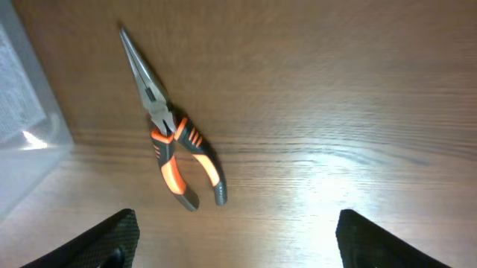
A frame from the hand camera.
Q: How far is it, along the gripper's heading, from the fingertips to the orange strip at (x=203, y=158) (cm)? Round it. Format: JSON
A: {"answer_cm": 11}
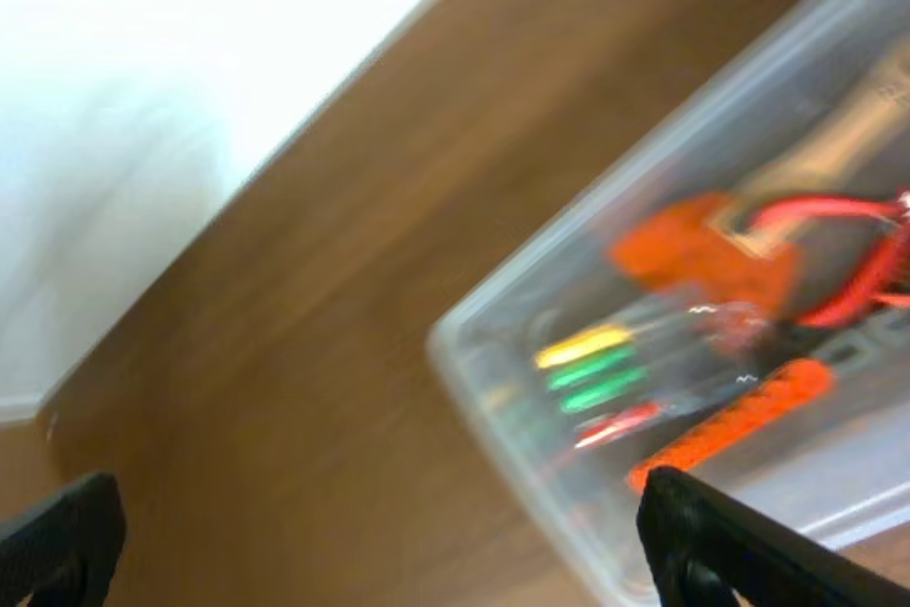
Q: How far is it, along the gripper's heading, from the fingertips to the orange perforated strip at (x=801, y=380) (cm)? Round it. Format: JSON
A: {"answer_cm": 18}
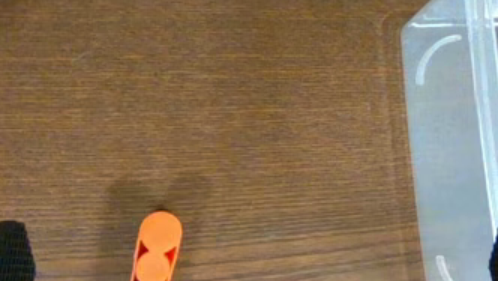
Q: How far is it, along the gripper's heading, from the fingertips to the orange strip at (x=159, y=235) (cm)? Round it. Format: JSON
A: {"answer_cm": 9}
